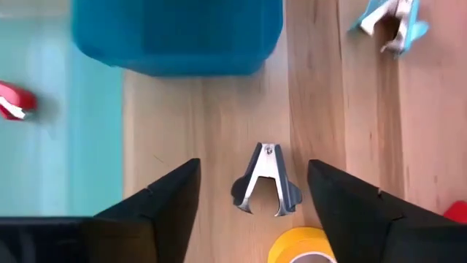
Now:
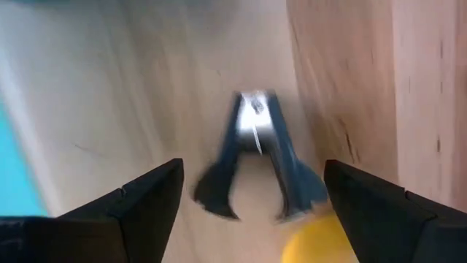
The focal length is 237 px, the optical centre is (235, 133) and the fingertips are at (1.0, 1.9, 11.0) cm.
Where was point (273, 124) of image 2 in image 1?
[275, 159]
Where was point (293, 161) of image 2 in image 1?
[286, 182]
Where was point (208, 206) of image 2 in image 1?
[235, 202]
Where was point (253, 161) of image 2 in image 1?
[262, 180]
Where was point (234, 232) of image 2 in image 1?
[248, 220]
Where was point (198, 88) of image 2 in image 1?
[235, 136]
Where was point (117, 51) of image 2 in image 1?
[194, 111]
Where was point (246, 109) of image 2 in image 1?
[262, 151]
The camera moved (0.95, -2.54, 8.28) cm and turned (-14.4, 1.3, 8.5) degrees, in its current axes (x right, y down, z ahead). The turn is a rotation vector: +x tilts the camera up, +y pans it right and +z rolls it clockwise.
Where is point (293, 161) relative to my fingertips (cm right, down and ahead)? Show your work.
Same point in image 1: (286, 182)
Lens distortion: small
Corrected for the turn = (286, 182) rotated by (14.4, -1.3, -8.5) degrees = (282, 114)
Shift in y = 114 - 161 = -47 px
Pixels from centre = 114 - 133 = -19 px
Depth = (focal length * move down - pixels from centre * move ahead) / shift = (237 * (-2.54) - (-19) * 8.28) / (-47) = (-601.98 - (-157.32)) / (-47) = -444.66 / (-47) = 9.5 cm
Right of the camera = (x - centre x) * depth / focal length = (293 - 235) * 9.5 / 237 = 2.3 cm
Down from the camera = (y - centre y) * depth / focal length = (161 - 133) * 9.5 / 237 = 1.1 cm
Offset = (right, down, depth) - fingertips = (2.3, 1.1, 9.5) - (1.0, 1.9, 11.0) = (1.3, -0.8, -1.5) cm
Is that point where the fingertips would close? maybe
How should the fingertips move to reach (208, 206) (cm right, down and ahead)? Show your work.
Same point in image 1: (235, 202)
Lens distortion: small
Corrected for the turn = (235, 202) rotated by (14.4, -1.3, -8.5) degrees = (235, 140)
Shift in y = 140 - 206 = -66 px
Pixels from centre = 140 - 133 = 7 px
Depth = (focal length * move down - pixels from centre * move ahead) / shift = (237 * (-2.54) - 7 * 8.28) / (-66) = (-601.98 - 57.96) / (-66) = -659.94 / (-66) = 10.0 cm
Right of the camera = (x - centre x) * depth / focal length = (208 - 235) * 10.0 / 237 = -1.1 cm
Down from the camera = (y - centre y) * depth / focal length = (206 - 133) * 10.0 / 237 = 3.1 cm
Offset = (right, down, depth) - fingertips = (-1.1, 3.1, 10.0) - (1.0, 1.9, 11.0) = (-2.1, 1.2, -1.0) cm
Is that point where the fingertips would close? maybe
